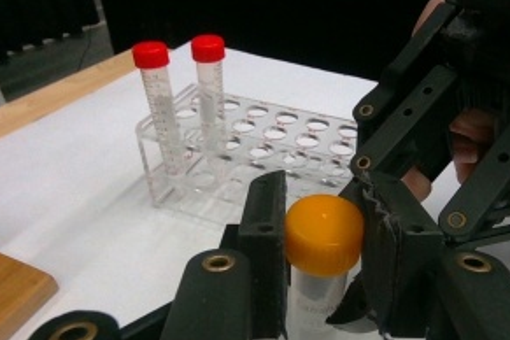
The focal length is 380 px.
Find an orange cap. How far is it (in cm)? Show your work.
Location: (325, 221)
Edge pixels: (325, 195), (325, 276)
Apparent span = 276 − 195 = 81 px
Physical span ≈ 2.1 cm
Depth = focal length × physical span ÷ apparent span = 380 × 2.1 ÷ 81 = 9.9 cm
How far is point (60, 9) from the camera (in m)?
2.11
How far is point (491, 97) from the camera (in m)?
0.14
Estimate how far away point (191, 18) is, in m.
1.32
